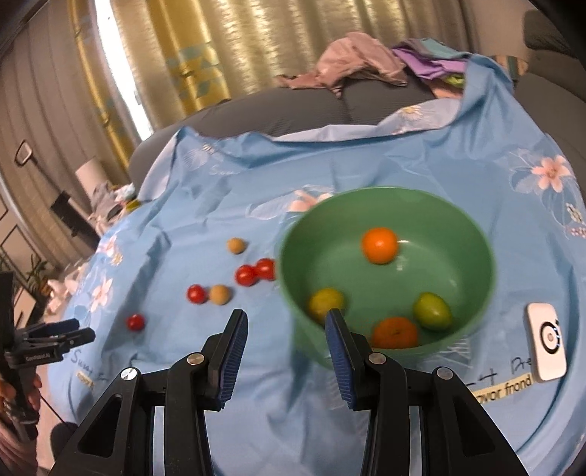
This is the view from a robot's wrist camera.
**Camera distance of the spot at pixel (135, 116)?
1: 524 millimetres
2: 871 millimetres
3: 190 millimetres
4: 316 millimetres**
2

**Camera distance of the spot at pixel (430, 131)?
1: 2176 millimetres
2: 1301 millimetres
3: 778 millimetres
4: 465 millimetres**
4

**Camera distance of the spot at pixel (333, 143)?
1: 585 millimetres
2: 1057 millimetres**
1

